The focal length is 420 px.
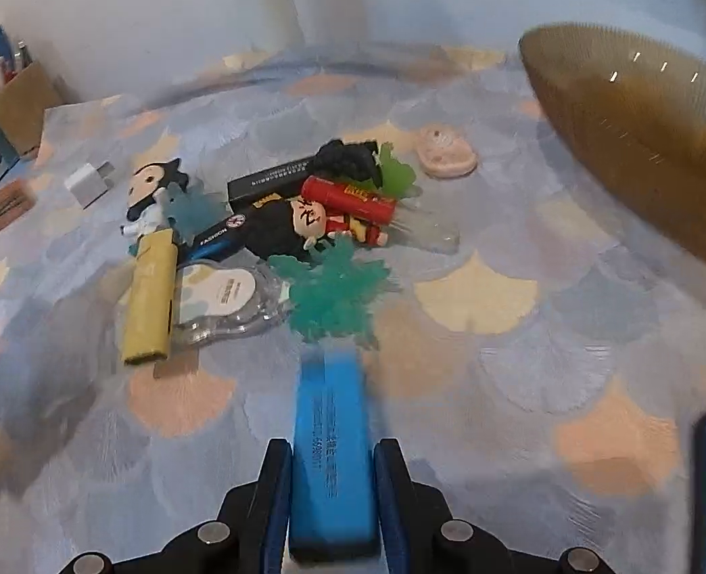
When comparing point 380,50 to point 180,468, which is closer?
point 180,468

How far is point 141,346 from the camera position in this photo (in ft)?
0.532

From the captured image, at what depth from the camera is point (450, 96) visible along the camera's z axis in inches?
11.97

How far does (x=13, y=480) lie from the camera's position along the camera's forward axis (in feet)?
0.485

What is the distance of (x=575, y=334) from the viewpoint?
0.165 meters

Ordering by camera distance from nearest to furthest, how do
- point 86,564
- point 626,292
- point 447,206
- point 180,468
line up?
point 86,564, point 180,468, point 626,292, point 447,206

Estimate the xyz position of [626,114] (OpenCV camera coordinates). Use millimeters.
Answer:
(212, -141, 255)

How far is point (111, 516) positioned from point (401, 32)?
0.451 m

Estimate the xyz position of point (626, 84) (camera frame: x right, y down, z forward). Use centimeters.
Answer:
(21.6, -16.8, 25.1)

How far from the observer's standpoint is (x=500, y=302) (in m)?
0.181

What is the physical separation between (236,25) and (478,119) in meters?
0.286

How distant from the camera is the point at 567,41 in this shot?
0.801 feet

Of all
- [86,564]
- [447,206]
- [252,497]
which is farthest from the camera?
[447,206]

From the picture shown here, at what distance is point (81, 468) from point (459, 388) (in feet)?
0.576

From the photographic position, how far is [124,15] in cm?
36.8

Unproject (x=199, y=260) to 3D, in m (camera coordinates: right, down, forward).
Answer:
(-0.079, -0.015, 0.206)

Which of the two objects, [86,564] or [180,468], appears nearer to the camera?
[86,564]

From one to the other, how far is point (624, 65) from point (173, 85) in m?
0.397

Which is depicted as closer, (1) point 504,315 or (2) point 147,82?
(1) point 504,315

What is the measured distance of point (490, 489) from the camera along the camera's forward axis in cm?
13.0

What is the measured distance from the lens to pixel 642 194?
153mm

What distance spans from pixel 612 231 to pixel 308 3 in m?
0.352

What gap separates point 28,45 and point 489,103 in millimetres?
603
